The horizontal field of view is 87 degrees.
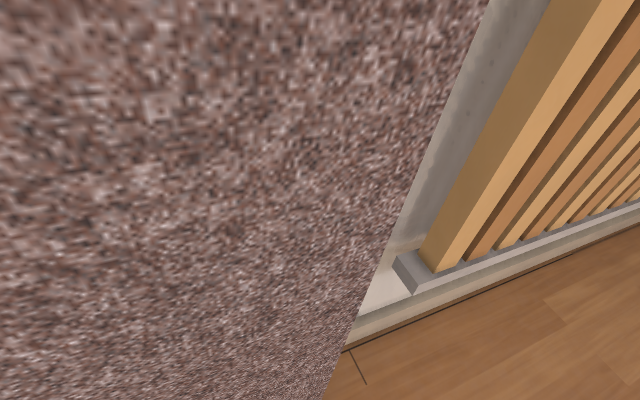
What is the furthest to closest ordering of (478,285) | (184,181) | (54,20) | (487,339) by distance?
(478,285) > (487,339) > (184,181) > (54,20)

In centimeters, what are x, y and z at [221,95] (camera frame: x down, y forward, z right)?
(-8.5, 27.8, -8.0)

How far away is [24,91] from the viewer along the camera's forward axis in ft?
0.721

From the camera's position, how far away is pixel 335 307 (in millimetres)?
658

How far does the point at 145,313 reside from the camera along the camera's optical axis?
0.423 m

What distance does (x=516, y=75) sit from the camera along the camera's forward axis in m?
0.593

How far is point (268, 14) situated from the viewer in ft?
0.827

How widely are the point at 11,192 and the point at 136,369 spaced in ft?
1.160

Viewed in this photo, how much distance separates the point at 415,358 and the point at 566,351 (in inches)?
27.09

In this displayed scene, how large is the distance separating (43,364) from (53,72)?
369 millimetres

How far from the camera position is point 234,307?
0.502 m

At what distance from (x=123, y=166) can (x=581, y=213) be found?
1.314 m

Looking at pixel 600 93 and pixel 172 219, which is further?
pixel 600 93

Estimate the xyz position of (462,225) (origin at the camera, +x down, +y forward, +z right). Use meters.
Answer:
(0.058, 0.771, 0.322)

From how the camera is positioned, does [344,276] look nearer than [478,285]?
Yes

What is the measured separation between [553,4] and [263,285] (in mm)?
610

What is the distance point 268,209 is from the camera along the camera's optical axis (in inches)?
15.46

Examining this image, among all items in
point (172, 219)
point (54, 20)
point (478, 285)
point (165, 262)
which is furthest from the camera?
point (478, 285)

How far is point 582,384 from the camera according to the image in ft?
4.457

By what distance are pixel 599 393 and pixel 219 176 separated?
1.753 meters

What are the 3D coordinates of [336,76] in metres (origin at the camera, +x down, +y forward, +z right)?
(-0.113, 0.313, 0.015)

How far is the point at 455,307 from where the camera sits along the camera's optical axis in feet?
5.054

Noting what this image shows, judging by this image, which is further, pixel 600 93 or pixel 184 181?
pixel 600 93
